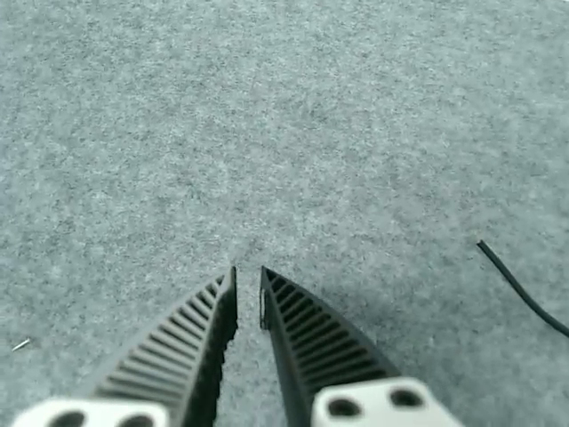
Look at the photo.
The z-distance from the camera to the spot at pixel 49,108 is 25.4 centimetres.
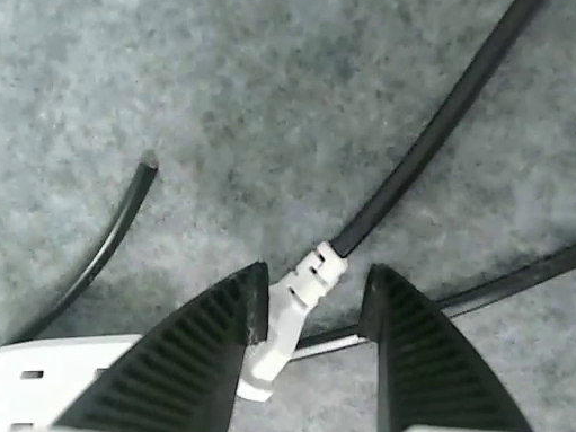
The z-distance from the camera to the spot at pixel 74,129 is 13.0 centimetres.
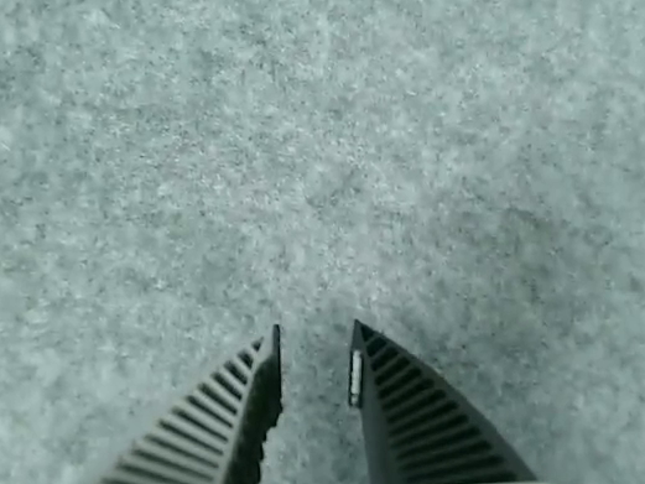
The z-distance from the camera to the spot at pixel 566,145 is 18.7 centimetres.
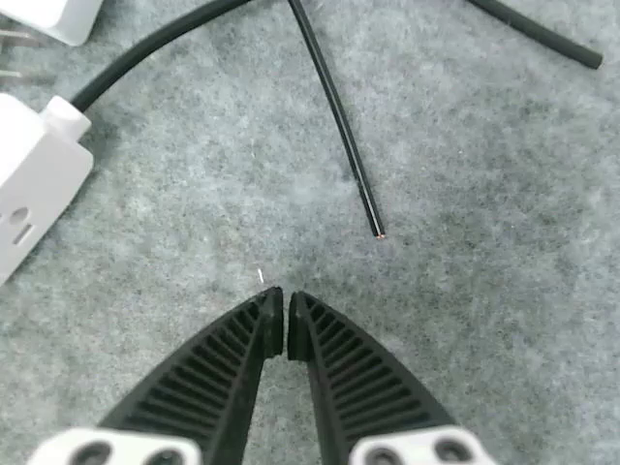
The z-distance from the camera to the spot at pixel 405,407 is 8.6 centimetres.
